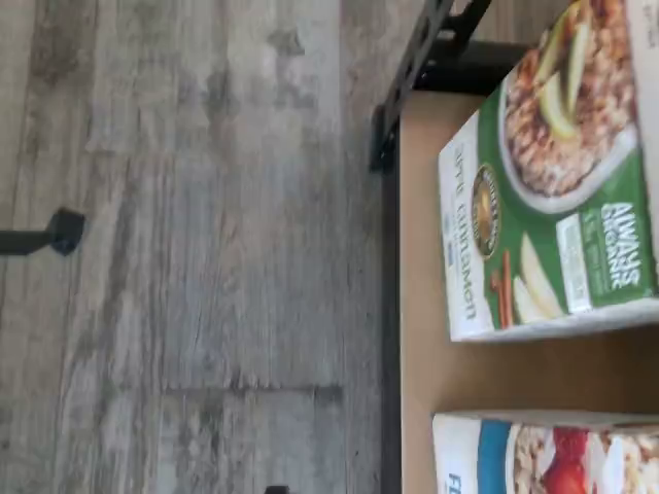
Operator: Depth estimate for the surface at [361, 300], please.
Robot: 48 cm
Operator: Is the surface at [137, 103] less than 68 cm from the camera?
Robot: yes
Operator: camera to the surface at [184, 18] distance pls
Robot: 51 cm
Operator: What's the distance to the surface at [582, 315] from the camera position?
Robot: 25 cm
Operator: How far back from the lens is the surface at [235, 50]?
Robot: 51 cm
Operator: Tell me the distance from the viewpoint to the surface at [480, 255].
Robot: 33 cm
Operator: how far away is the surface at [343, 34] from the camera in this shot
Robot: 52 cm
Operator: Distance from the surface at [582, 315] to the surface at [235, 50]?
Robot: 37 cm
